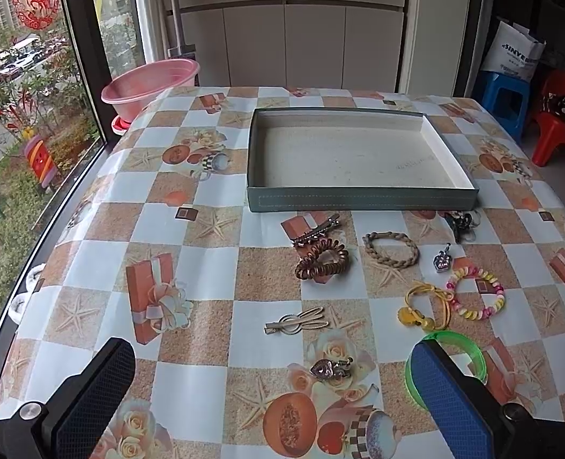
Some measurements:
What's the depth to the grey tray at (362,202) in centimeters? Roughly is fine. Return JSON.
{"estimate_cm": 38}
Tell me how much more distant point (507,82) is than point (261,430). Measure in centimeters. Roughly is fine. Return JSON.
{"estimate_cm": 112}
Pick the farther one: point (445,286) or point (497,410). Return JSON.
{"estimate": "point (445,286)"}
Is it the case that point (455,149) lies farther from the camera than point (82,220)? Return JSON.
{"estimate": true}
Looking at this photo, what's the depth of point (379,137) in centimeters? Roughly is fine. Return JSON.
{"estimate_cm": 51}
What is the Euclidean distance between point (379,137) and the grey tray at (362,202) in centimeters? Roughly is fine. Return JSON.
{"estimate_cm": 19}
